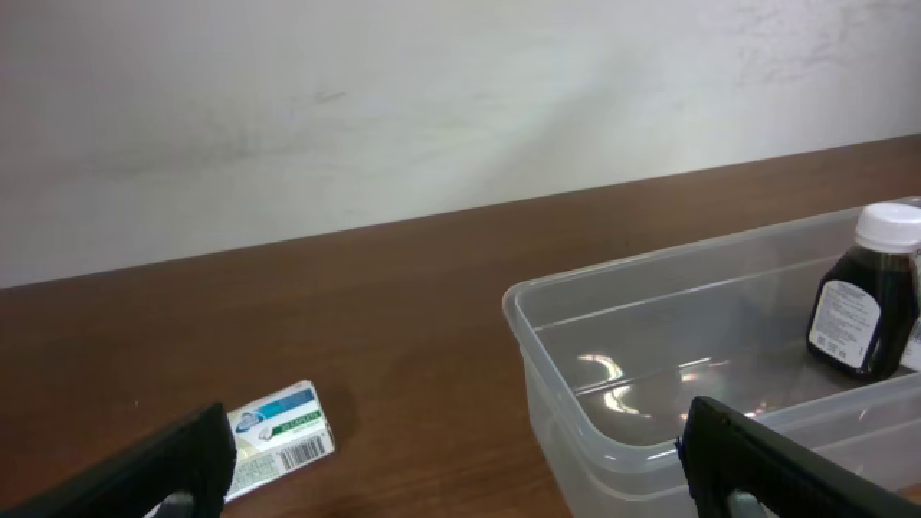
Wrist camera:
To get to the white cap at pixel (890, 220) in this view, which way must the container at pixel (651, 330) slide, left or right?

Right.

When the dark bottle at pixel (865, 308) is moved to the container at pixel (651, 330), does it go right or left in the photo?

Left.

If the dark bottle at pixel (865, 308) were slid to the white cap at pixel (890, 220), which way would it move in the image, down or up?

Up.

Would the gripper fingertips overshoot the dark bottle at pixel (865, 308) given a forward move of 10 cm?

No.

